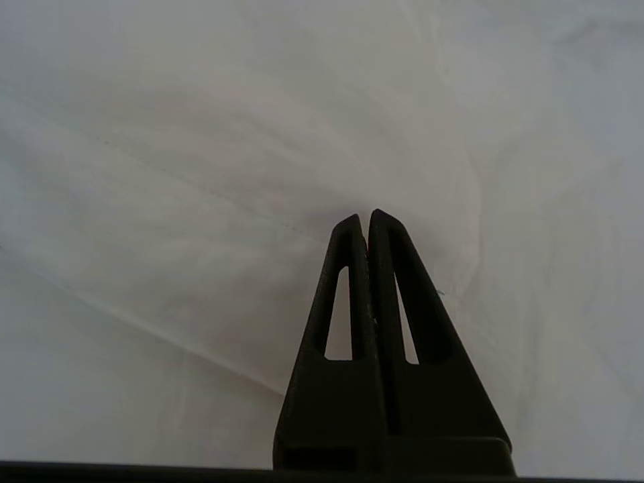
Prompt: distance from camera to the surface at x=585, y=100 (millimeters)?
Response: 203 mm

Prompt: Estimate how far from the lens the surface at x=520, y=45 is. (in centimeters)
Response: 21.4 cm

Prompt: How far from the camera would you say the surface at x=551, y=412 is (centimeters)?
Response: 13.9 cm

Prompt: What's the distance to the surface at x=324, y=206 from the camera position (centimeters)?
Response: 14.5 cm

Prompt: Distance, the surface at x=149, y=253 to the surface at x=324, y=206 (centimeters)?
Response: 5.7 cm

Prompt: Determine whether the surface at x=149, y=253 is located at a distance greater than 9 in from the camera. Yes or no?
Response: No

